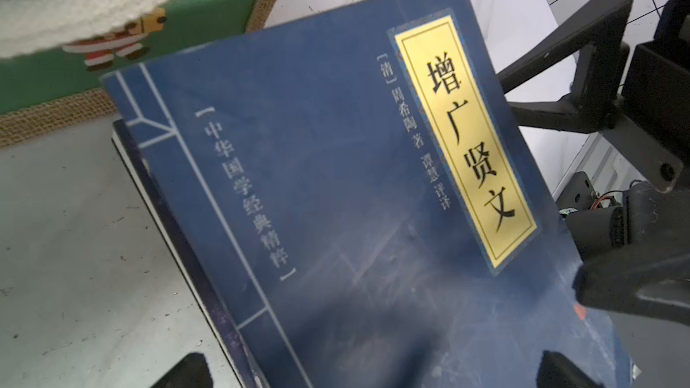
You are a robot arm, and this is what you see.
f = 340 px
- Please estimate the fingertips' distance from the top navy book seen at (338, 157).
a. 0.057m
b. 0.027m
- a. 0.057m
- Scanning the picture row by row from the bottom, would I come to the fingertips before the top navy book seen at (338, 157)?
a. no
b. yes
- b. yes
